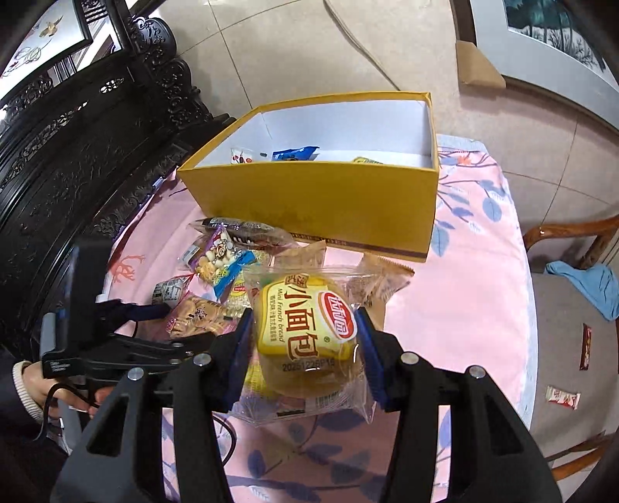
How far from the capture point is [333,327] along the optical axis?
0.343 feet

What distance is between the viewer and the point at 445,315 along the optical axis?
19.7 centimetres

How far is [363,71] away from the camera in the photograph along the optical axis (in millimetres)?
354

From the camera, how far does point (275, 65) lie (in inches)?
15.36

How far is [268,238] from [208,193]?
0.366 feet

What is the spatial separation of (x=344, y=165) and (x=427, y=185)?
6.7 centimetres

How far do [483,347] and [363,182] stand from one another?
188 millimetres

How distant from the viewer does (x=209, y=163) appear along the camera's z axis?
336mm

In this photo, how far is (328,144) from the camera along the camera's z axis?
414 millimetres

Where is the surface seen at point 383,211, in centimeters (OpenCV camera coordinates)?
(6.9, -3.7, 20.3)

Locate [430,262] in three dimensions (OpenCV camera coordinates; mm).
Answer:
(134, 10, 236)

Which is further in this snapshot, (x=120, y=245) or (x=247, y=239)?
(x=120, y=245)

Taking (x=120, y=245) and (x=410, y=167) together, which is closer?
(x=410, y=167)

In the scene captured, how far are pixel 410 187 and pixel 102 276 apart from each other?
240 millimetres

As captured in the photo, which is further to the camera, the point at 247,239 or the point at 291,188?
the point at 247,239

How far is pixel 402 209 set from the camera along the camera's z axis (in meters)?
0.191

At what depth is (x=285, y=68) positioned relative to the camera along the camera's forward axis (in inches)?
15.47

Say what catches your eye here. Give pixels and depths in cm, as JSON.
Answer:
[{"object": "box", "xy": [317, 201], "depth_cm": 22.8}]
